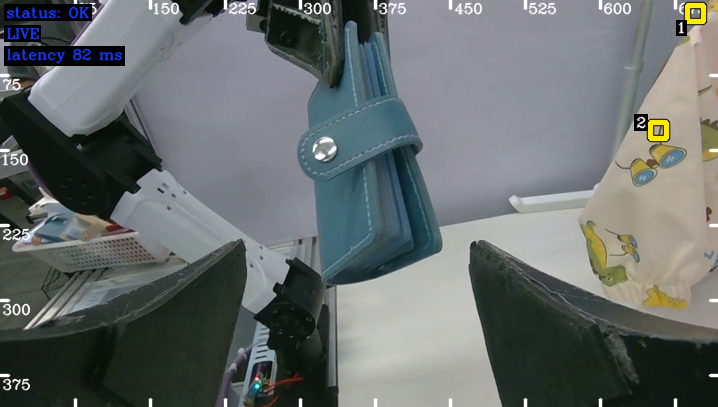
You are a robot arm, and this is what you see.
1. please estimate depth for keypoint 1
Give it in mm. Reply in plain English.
Maybe 621 millimetres.
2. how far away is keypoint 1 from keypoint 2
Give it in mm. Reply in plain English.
Roughly 479 millimetres.
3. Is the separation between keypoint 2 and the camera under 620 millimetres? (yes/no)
yes
